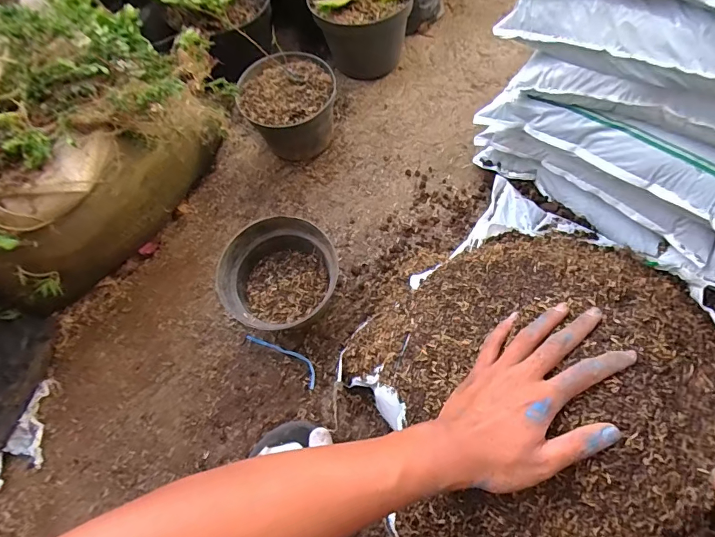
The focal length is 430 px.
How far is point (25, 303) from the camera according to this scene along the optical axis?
56.8cm

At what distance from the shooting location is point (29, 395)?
1.943 ft

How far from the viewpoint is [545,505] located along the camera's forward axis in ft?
1.20

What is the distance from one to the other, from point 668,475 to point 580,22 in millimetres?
421

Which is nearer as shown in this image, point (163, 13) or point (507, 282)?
point (507, 282)

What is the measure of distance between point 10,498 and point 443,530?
54.1 cm

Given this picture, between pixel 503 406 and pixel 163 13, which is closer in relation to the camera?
pixel 503 406

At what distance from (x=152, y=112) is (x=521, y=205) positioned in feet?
1.58

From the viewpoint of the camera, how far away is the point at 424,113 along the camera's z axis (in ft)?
2.42

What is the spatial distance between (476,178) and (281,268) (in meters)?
0.34

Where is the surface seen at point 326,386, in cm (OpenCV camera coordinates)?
(-4.0, 16.0, 58.2)

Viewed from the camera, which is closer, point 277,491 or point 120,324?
point 277,491

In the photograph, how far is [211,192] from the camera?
2.340ft

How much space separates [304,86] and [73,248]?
378mm

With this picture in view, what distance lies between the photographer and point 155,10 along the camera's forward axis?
27.17 inches

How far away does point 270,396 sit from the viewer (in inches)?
22.93

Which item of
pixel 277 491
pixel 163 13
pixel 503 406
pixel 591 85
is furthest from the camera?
pixel 163 13

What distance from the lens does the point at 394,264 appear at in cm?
63.6

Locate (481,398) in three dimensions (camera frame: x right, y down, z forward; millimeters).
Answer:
(106, 110, 355)

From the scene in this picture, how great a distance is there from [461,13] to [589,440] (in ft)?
2.67

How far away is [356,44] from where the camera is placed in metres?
0.71

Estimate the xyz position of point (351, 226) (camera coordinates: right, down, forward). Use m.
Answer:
(-0.008, -0.066, 0.669)

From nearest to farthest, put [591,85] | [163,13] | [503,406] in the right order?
[503,406], [591,85], [163,13]
